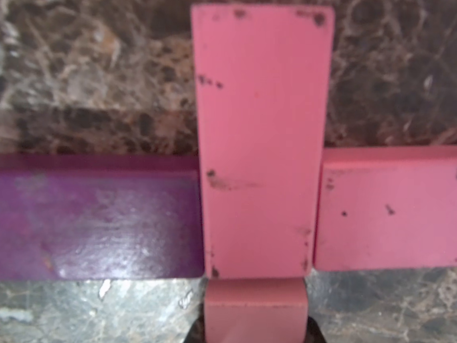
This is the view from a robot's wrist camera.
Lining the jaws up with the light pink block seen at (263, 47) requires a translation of 0.1 in to the right and 3.3 in up.
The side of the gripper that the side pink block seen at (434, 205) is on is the right.
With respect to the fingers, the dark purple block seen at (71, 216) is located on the left.
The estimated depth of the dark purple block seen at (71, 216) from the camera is 2.6 in.
